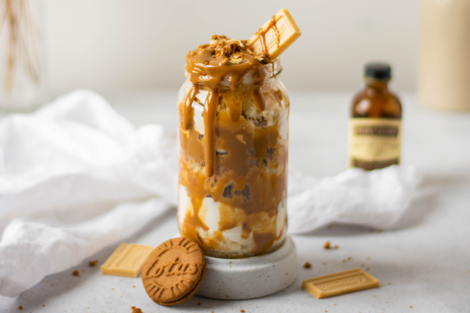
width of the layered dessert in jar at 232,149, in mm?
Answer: Somewhere near 73 mm.
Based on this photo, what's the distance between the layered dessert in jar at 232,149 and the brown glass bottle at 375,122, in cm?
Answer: They're about 22.1 cm apart.
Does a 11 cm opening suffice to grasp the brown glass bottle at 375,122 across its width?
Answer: Yep
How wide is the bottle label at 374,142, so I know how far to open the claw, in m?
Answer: 0.050 m or so.
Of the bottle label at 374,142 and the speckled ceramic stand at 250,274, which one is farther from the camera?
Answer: The bottle label is the more distant one.
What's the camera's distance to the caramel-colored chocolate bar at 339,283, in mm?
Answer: Roughly 530 mm.
